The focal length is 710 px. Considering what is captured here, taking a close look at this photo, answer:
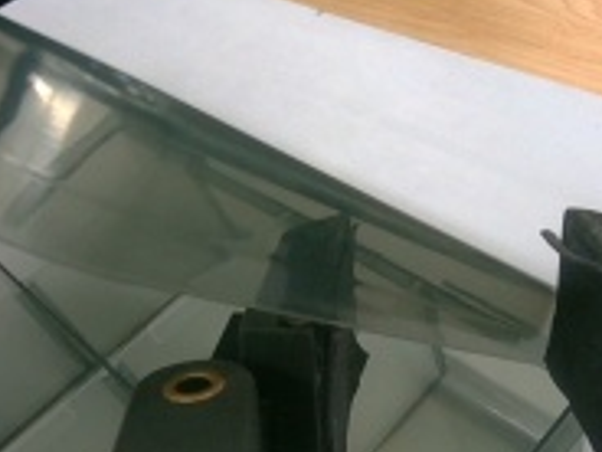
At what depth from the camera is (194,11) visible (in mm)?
402

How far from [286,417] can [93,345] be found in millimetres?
171

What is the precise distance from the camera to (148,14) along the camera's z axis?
16.20 inches

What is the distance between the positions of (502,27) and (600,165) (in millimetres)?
137

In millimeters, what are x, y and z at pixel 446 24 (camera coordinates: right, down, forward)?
(76, -103, 368)

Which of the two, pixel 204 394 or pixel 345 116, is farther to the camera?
pixel 345 116

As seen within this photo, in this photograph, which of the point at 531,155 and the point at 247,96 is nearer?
the point at 531,155

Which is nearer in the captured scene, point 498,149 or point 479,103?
point 498,149

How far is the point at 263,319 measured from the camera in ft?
0.263

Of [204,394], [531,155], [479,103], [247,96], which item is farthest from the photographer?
[247,96]

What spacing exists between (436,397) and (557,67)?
0.191 meters

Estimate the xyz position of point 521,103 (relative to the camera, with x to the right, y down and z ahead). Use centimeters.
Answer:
(8.7, -4.8, 27.5)

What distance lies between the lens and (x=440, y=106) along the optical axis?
0.942ft

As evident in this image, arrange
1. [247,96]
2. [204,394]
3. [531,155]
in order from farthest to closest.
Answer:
[247,96]
[531,155]
[204,394]

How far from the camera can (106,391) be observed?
182mm

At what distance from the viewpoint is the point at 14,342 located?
0.716ft

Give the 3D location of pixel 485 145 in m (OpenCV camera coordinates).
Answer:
(0.070, -0.030, 0.263)

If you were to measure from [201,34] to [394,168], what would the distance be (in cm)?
15.9

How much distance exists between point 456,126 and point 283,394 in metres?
0.216

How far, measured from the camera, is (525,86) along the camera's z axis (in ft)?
0.921

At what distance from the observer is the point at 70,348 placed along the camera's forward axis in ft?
0.759

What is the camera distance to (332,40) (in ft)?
1.132

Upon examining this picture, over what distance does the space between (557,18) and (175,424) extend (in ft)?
1.099
